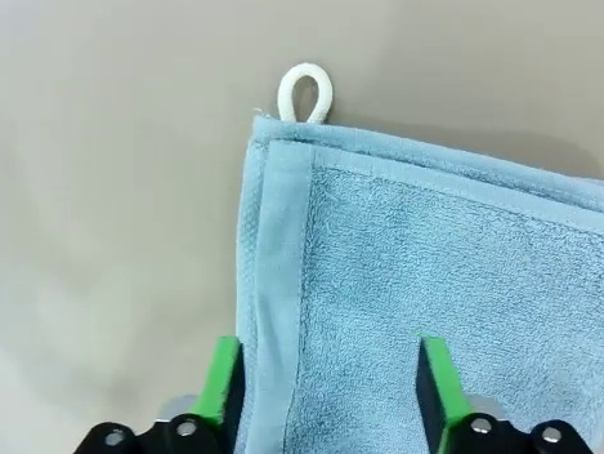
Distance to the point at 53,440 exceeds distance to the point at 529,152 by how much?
Approximately 13.5 centimetres.
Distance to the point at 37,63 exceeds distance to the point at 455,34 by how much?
Approximately 5.1 centimetres.
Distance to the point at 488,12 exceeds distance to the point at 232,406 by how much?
Approximately 4.3 centimetres.
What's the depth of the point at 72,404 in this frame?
Approximately 28.2 centimetres.
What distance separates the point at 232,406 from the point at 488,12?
Approximately 16.6 centimetres.
